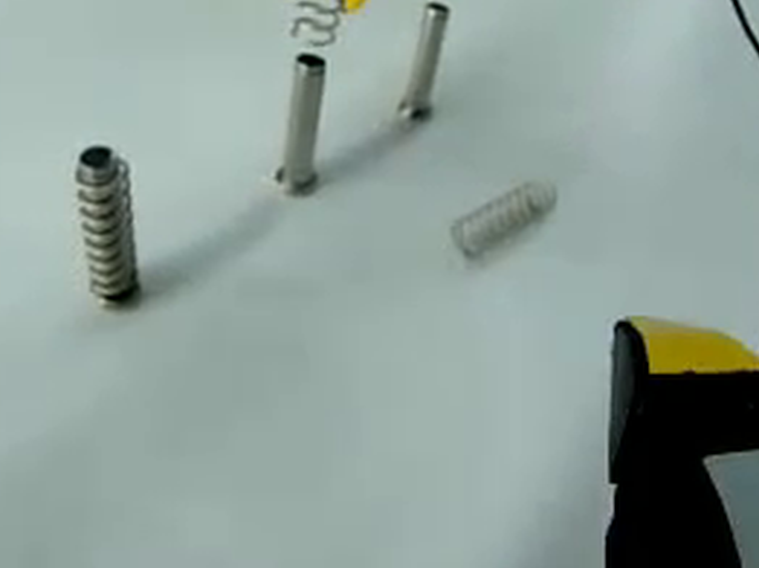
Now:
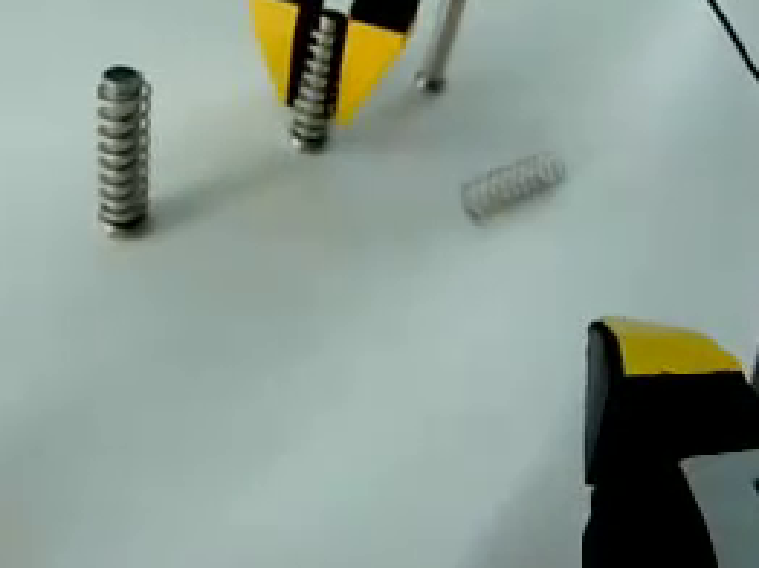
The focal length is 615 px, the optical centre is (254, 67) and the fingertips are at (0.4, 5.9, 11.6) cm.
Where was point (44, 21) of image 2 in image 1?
[24, 75]
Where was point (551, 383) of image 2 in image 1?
[553, 412]
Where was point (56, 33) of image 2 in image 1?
[36, 88]
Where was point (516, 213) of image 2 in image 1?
[510, 244]
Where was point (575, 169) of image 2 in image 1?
[567, 187]
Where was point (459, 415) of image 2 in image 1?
[459, 457]
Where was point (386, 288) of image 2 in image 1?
[381, 336]
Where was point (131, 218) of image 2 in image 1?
[122, 290]
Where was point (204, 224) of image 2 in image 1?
[194, 289]
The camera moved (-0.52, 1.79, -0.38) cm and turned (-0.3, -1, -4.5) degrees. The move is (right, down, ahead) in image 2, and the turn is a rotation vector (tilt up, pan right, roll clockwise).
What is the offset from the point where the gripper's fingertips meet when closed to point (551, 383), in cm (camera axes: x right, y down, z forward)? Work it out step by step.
Match in image 1: (553, 412)
Lens distortion: too large to triangulate
Depth ≈ 15.5 cm
Right of the camera ≈ 9.2 cm
Down from the camera ≈ 9.8 cm
From the fingertips = (right, down, depth) - fingertips = (9.2, 9.8, 15.5) - (0.4, 5.9, 11.6) = (8.8, 3.9, 3.9) cm
Between the fingers? no
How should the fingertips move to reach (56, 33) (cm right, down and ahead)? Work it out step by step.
Match in image 1: (36, 88)
Lens distortion: small
Corrected for the turn = (36, 88) rotated by (0.3, 1, 4.5) degrees = (47, 68)
Disparity in y = 68 - 33 = 35 px
Pixels from centre = 68 - 67 = 1 px
Depth = (focal length · move down - pixels from centre · move ahead) / disparity = (615 · 1.79 - 1 · (-0.38)) / 35 = (1100.85 - (-0.38)) / 35 = 1101.23 / 35 = 31.5 cm
Right of the camera ≈ -10.5 cm
Down from the camera ≈ -1.8 cm
From the fingertips = (right, down, depth) - fingertips = (-10.5, -1.8, 31.5) - (0.4, 5.9, 11.6) = (-10.9, -7.7, 19.9) cm
Between the fingers? no
